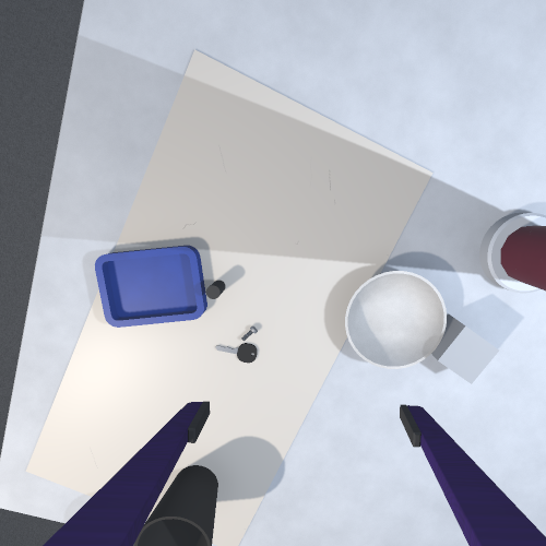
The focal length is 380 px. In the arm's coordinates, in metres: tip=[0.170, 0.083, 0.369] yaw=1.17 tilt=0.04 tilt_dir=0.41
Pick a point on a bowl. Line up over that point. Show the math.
Bowl: at (395, 320)
Going straight down, the gripper lands at: (299, 262)
Gap right in the picture: about 0.114 m
Gap up in the picture: about -0.067 m
Picture right, in the arm's axes = (cos(yaw), sin(yaw)) = (cos(1.17), sin(1.17)) = (0.390, 0.921)
Picture up, in the arm's axes = (-sin(yaw), cos(yaw)) = (-0.921, 0.390)
Move = gap right * picture right + gap up * picture up = 0.114 * (0.390, 0.921) + (-0.067) * (-0.921, 0.390) = (0.106, 0.079) m
Goal = tip + move = (0.170, 0.083) + (0.106, 0.079) = (0.276, 0.162) m
Distance to move = sqrt(0.106^2 + 0.079^2) = 0.132 m
Already lined up (within 0.02 m)? 0.132 >= 0.02, so no
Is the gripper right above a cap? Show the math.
Cap: at (215, 289)
Going straight down, the gripper lands at: (299, 262)
Gap right in the picture: about -0.090 m
Gap up in the picture: about -0.027 m
Picture right, in the arm's axes = (cos(yaw), sin(yaw)) = (cos(1.17), sin(1.17)) = (0.390, 0.921)
Picture up, in the arm's axes = (-sin(yaw), cos(yaw)) = (-0.921, 0.390)
Move = gap right * picture right + gap up * picture up = -0.090 * (0.390, 0.921) + (-0.027) * (-0.921, 0.390) = (-0.010, -0.093) m
Goal = tip + move = (0.170, 0.083) + (-0.010, -0.093) = (0.160, -0.010) m
Distance to move = sqrt((-0.010)^2 + (-0.093)^2) = 0.094 m
Lined up (within 0.02 m)? 0.094 >= 0.02, so no
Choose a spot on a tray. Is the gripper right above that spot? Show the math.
Tray: at (151, 286)
Going straight down, the gripper lands at: (299, 262)
Gap right in the picture: about -0.169 m
Gap up in the picture: about -0.030 m
Picture right, in the arm's axes = (cos(yaw), sin(yaw)) = (cos(1.17), sin(1.17)) = (0.390, 0.921)
Picture up, in the arm's axes = (-sin(yaw), cos(yaw)) = (-0.921, 0.390)
Move = gap right * picture right + gap up * picture up = -0.169 * (0.390, 0.921) + (-0.030) * (-0.921, 0.390) = (-0.038, -0.167) m
Goal = tip + move = (0.170, 0.083) + (-0.038, -0.167) = (0.132, -0.084) m
Distance to move = sqrt((-0.038)^2 + (-0.167)^2) = 0.171 m
Lined up (within 0.02 m)? 0.171 >= 0.02, so no
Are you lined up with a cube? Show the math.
Cube: at (463, 351)
Going straight down, the gripper lands at: (299, 262)
Gap right in the picture: about 0.178 m
Gap up in the picture: about -0.087 m
Picture right, in the arm's axes = (cos(yaw), sin(yaw)) = (cos(1.17), sin(1.17)) = (0.390, 0.921)
Picture up, in the arm's axes = (-sin(yaw), cos(yaw)) = (-0.921, 0.390)
Move = gap right * picture right + gap up * picture up = 0.178 * (0.390, 0.921) + (-0.087) * (-0.921, 0.390) = (0.150, 0.130) m
Goal = tip + move = (0.170, 0.083) + (0.150, 0.130) = (0.320, 0.213) m
Distance to move = sqrt(0.150^2 + 0.130^2) = 0.198 m
Lined up (within 0.02 m)? 0.198 >= 0.02, so no
